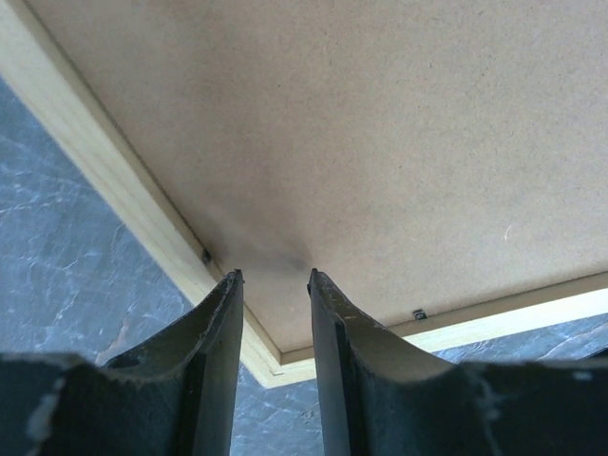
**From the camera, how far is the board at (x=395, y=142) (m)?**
0.127 meters or so.

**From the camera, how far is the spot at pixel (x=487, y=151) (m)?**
0.130 meters or so.

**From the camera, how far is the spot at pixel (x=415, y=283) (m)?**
0.164 meters or so.

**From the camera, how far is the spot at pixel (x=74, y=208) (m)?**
0.149 meters or so.

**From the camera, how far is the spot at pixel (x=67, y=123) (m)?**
0.113 meters or so.

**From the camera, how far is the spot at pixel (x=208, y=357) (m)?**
0.076 meters or so.

